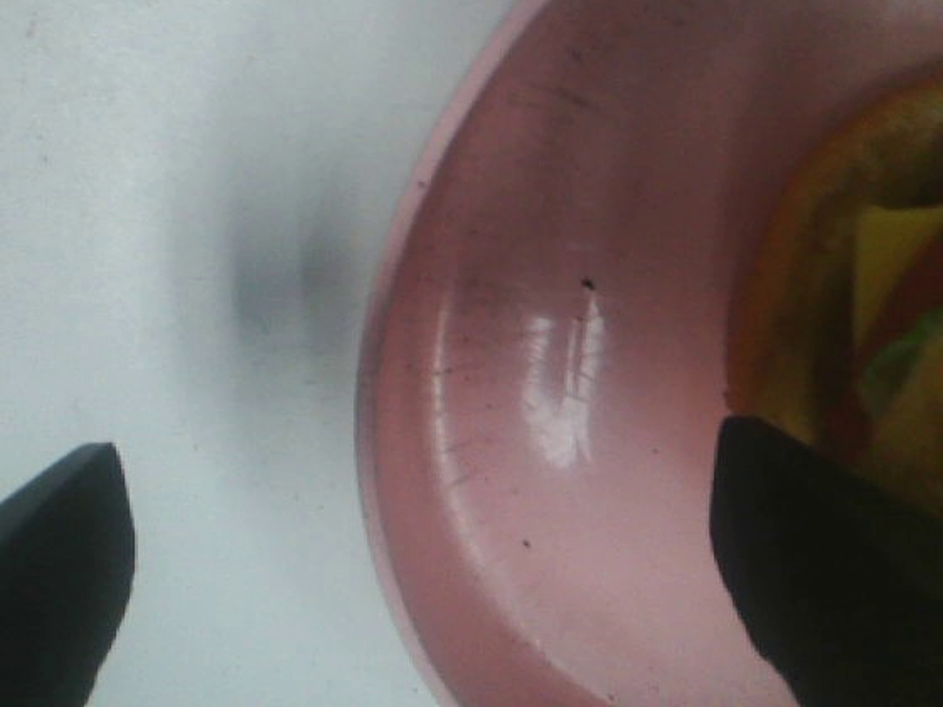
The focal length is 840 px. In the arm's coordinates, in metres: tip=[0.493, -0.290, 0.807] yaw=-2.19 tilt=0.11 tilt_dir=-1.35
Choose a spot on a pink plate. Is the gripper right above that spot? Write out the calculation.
Pink plate: pixel (615, 147)
Going straight down, the gripper lands at: (388, 388)
Gap right in the image ≈ 0.037 m
Gap up in the image ≈ 0.045 m
Image right, in the arm's axes = (cos(yaw), sin(yaw)) = (cos(-2.19), sin(-2.19)) = (-0.580, -0.814)
Image up, in the arm's axes = (-sin(yaw), cos(yaw)) = (0.814, -0.580)
Move = gap right × image right + gap up × image up = 0.037 × (-0.580, -0.814) + 0.045 × (0.814, -0.580) = (0.015, -0.056) m
Target = tip + move = (0.493, -0.290) + (0.015, -0.056) = (0.508, -0.346) m
Distance to move = √(0.015² + (-0.056)²) = 0.058 m
Lined up (within 0.02 m)? 0.058 ≥ 0.02, so no
